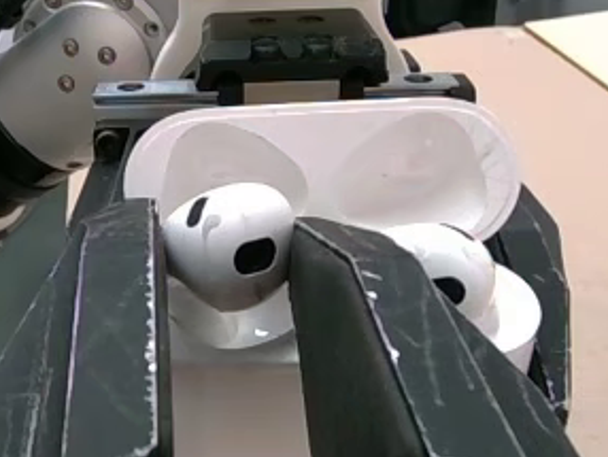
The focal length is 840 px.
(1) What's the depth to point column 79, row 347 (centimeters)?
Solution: Looks like 6.6 cm.
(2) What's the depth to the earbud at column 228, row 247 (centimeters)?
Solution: Looks like 9.7 cm.
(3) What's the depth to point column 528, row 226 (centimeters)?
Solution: Looks like 16.5 cm.
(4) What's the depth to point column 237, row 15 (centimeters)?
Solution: Looks like 17.7 cm.
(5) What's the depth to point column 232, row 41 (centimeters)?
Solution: Looks like 16.6 cm.
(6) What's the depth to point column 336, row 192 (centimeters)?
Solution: Looks like 12.6 cm.
